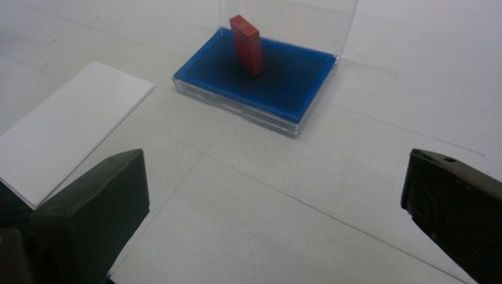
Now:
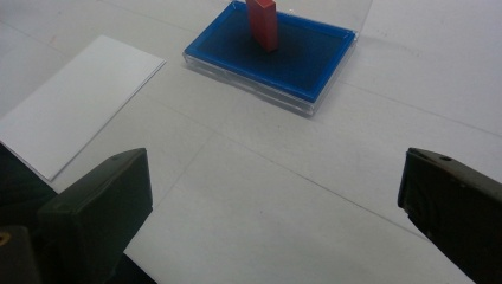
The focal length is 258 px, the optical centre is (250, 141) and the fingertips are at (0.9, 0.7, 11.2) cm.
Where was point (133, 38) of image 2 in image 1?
[124, 64]
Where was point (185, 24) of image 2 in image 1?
[174, 50]
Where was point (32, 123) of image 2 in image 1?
[21, 148]
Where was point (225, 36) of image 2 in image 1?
[213, 61]
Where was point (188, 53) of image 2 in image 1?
[178, 78]
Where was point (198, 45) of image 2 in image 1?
[187, 70]
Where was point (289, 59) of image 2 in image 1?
[274, 82]
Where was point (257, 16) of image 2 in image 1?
[242, 42]
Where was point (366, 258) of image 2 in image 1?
[354, 276]
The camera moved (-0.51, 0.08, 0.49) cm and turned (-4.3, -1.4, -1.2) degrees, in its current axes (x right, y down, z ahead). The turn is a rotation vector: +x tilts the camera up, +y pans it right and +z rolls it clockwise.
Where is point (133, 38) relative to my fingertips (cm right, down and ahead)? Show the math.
In image 1: (124, 64)
Lens distortion: small
Corrected for the turn = (124, 64) rotated by (4.3, 1.4, 1.2) degrees = (130, 41)
Disparity in x = 130 - 133 = -3 px, too small to triangulate
Depth ≈ 29.0 cm
Right of the camera ≈ -13.3 cm
Down from the camera ≈ -11.7 cm
Offset = (right, down, depth) - fingertips = (-13.3, -11.7, 29.0) - (0.9, 0.7, 11.2) = (-14.2, -12.4, 17.8) cm
Between the fingers? no
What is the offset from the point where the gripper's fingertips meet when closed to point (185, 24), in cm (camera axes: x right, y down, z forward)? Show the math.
In image 1: (174, 50)
Lens distortion: small
Corrected for the turn = (174, 50) rotated by (4.3, 1.4, 1.2) degrees = (181, 27)
Disparity in x = 181 - 185 = -4 px, too small to triangulate
Depth ≈ 28.8 cm
Right of the camera = (x - centre x) * depth / focal length = (185 - 250) * 28.8 / 258 = -7.3 cm
Down from the camera = (y - centre y) * depth / focal length = (24 - 141) * 28.8 / 258 = -13.1 cm
Offset = (right, down, depth) - fingertips = (-7.3, -13.1, 28.8) - (0.9, 0.7, 11.2) = (-8.2, -13.8, 17.6) cm
Between the fingers? no
